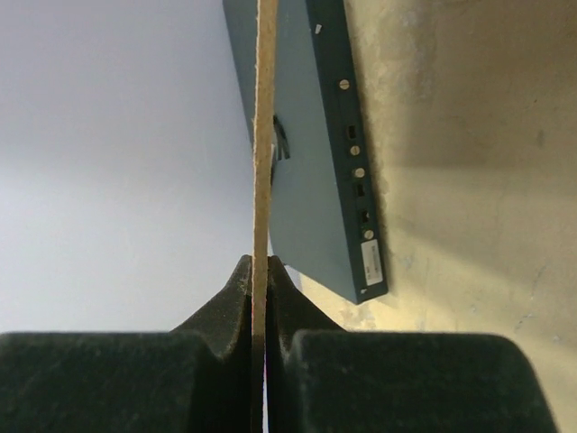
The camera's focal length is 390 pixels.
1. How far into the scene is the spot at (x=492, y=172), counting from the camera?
0.290 m
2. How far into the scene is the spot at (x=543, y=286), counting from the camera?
0.274 m
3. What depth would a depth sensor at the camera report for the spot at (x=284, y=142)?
0.524 m
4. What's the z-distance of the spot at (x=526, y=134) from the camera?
0.259 m
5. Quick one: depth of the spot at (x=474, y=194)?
0.310 m
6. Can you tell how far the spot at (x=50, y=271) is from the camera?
0.610 m
